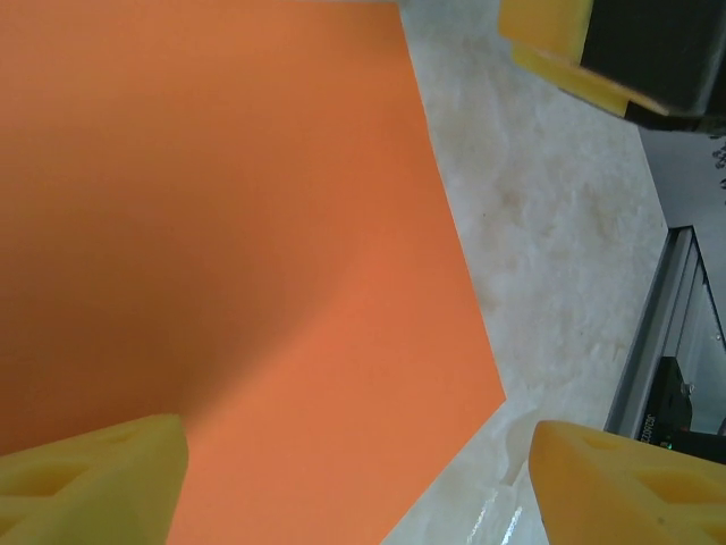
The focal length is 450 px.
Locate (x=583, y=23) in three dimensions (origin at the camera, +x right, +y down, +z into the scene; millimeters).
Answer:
(63, -70, 122)

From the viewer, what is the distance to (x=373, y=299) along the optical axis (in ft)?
0.549

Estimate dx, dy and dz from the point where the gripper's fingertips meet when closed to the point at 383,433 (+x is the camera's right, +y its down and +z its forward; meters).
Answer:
(0.010, 0.023, 0.070)

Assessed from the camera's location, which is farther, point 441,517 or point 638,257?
point 638,257

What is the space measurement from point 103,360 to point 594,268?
0.312 metres

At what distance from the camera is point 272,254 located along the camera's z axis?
13.9 centimetres

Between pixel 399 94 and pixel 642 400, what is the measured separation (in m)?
0.309

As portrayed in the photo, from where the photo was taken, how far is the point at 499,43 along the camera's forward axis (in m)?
0.254

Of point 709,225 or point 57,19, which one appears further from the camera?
point 709,225

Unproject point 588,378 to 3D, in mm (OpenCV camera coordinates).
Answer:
(152, 67, 289)

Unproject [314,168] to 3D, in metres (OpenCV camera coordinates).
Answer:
(-0.014, -0.037, 0.155)

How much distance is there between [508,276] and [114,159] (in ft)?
0.621

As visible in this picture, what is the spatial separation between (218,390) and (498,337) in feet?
0.479

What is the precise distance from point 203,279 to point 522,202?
193mm

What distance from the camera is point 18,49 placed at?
3.97 inches

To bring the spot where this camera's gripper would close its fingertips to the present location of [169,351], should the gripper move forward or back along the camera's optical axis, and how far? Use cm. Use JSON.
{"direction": "forward", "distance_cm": 2.2}

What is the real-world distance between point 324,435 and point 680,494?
99 millimetres

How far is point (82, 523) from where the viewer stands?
0.200 feet

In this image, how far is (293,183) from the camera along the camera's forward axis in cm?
14.8

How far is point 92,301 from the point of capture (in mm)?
105

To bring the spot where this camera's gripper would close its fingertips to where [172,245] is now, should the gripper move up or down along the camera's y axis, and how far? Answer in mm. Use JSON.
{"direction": "up", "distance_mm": 42}

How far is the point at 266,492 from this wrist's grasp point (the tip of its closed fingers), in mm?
54

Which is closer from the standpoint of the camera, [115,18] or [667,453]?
[667,453]

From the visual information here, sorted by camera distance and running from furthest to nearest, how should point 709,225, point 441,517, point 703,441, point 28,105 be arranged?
1. point 709,225
2. point 703,441
3. point 441,517
4. point 28,105

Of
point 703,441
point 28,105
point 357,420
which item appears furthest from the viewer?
point 703,441

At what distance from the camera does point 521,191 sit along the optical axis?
25.3 centimetres

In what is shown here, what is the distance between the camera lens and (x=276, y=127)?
145 mm
